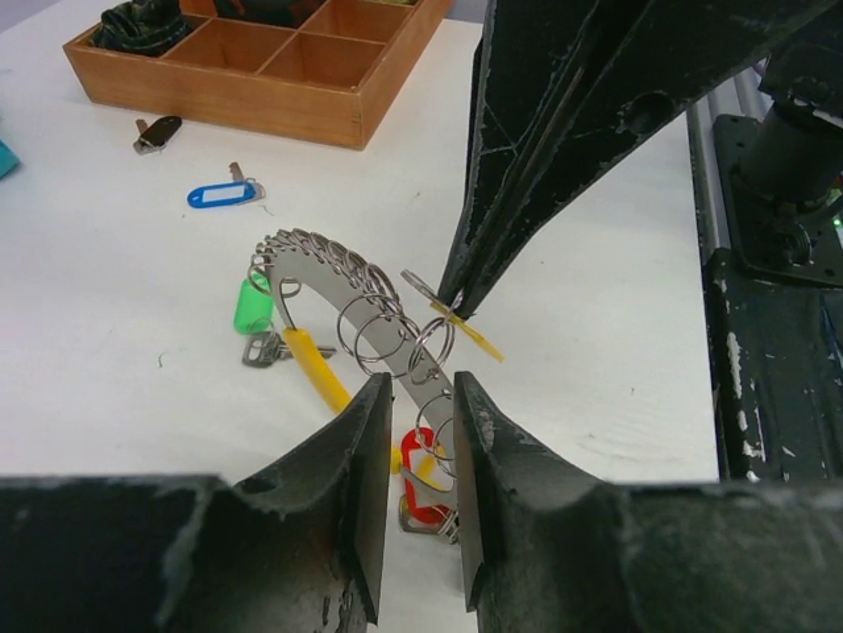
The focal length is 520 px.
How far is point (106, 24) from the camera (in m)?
0.412
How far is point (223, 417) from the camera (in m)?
0.269
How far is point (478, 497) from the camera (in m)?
0.077
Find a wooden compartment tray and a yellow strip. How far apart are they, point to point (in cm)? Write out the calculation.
Wooden compartment tray: pixel (326, 60), depth ≈ 46.0 cm
Yellow strip: pixel (455, 319), depth ≈ 15.6 cm
Difference across the image ≈ 25.2 cm
Depth difference = 46.0 - 15.6 = 30.4 cm
Total distance = sqrt(difference across the image^2 + depth difference^2) = sqrt(25.2^2 + 30.4^2) = 39.5 cm
